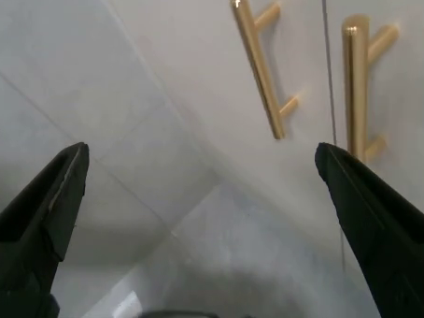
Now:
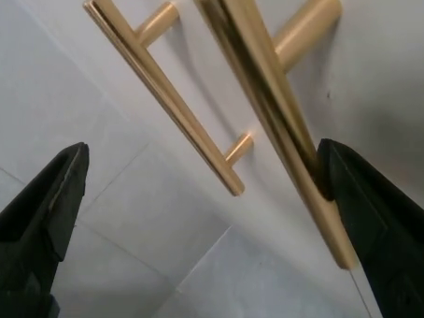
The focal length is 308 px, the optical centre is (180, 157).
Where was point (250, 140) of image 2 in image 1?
[295, 102]
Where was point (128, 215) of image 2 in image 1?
[140, 163]
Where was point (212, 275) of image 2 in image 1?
[204, 222]
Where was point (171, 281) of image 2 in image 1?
[168, 225]
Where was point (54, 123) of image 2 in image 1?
[90, 73]
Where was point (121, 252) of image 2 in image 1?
[130, 196]
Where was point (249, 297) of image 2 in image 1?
[237, 241]
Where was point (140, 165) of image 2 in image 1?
[157, 119]
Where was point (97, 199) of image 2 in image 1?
[117, 146]
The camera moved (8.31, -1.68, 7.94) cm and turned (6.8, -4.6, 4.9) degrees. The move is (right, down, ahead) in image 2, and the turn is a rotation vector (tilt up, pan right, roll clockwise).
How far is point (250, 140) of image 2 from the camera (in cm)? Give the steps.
In image 1: (295, 102)
Lens distortion: small
Corrected for the turn = (295, 102) rotated by (-6.8, 4.6, -4.9) degrees = (318, 127)
Shift in x = 318 - 250 = 68 px
Pixels from centre = 318 - 180 = 138 px
Depth = (focal length * move right - pixels from centre * move ahead) / shift = (308 * 8.31 - 138 * 7.94) / 68 = (2559.48 - 1095.72) / 68 = 1463.76 / 68 = 21.5 cm
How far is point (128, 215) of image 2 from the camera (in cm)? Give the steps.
In image 1: (140, 163)
Lens distortion: small
Corrected for the turn = (140, 163) rotated by (-6.8, 4.6, -4.9) degrees = (167, 202)
Shift in x = 167 - 128 = 39 px
Pixels from centre = 167 - 180 = -13 px
Depth = (focal length * move right - pixels from centre * move ahead) / shift = (308 * 8.31 - (-13) * 7.94) / 39 = (2559.48 - (-103.22)) / 39 = 2662.7 / 39 = 68.3 cm
